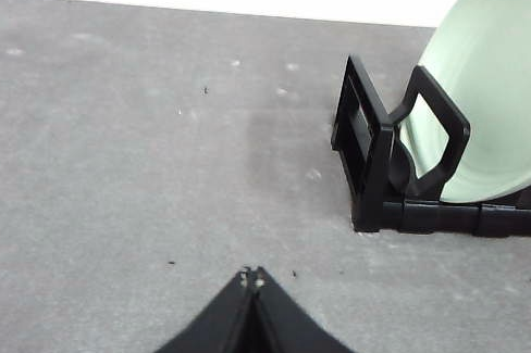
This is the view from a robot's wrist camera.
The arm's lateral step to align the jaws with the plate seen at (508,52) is 18.3 cm to the right.
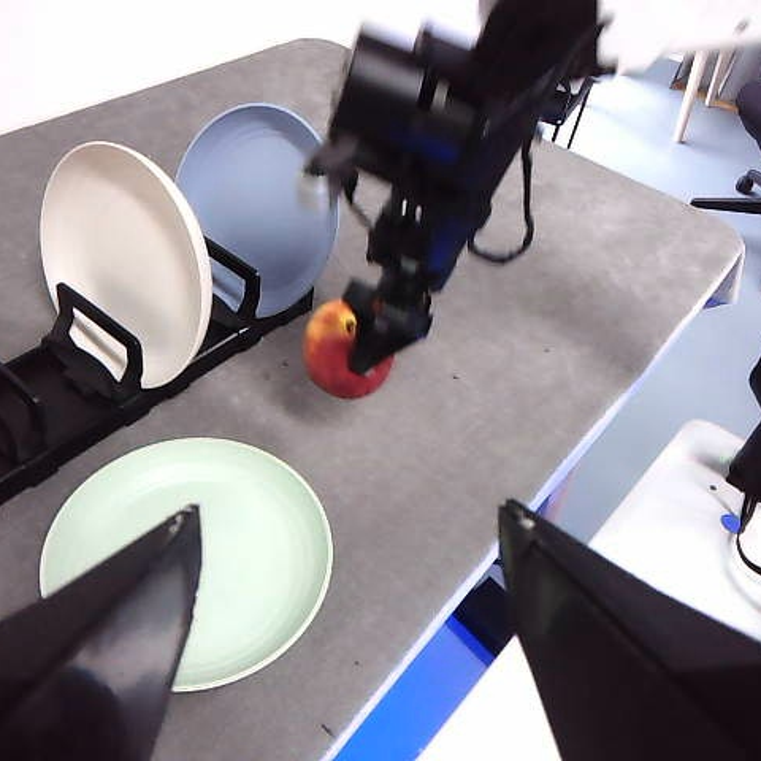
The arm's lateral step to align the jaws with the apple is 1.6 cm to the left.
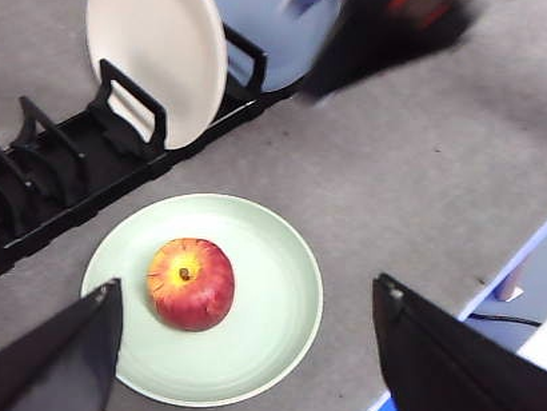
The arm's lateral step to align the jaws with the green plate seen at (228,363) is 1.6 cm to the left.
